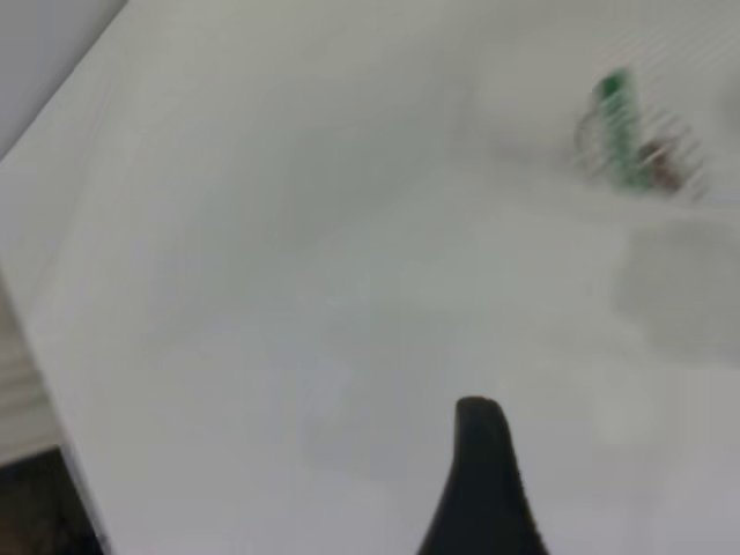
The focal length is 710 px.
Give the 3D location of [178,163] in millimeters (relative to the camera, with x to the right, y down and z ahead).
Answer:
(-128, -79, 458)

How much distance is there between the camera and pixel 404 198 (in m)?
0.368

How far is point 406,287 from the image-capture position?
37.6 cm

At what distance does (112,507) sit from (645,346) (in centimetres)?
43.9

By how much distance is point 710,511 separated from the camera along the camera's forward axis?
0.306 m

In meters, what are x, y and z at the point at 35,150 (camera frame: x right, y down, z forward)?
(-0.261, -0.103, 0.545)

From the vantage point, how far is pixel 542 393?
1.119ft

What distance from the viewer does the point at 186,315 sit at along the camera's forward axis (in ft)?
1.568

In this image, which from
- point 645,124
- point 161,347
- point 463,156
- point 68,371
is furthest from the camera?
point 68,371

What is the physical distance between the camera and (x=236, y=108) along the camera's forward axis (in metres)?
0.422

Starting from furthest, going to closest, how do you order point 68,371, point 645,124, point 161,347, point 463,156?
point 68,371 → point 161,347 → point 463,156 → point 645,124

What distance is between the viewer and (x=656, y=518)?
320mm

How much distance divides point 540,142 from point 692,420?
0.138 metres

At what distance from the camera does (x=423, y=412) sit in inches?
15.04

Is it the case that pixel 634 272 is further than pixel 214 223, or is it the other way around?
pixel 214 223

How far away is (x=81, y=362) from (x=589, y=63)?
1.432ft

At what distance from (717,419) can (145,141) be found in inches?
14.78

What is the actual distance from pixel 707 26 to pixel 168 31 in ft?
1.023

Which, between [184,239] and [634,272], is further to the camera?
[184,239]

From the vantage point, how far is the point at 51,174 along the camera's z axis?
53.8 cm

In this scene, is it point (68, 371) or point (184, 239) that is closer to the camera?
point (184, 239)

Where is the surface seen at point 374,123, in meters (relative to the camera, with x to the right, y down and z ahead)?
(-0.002, -0.085, 0.371)

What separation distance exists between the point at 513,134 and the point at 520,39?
1.63 inches
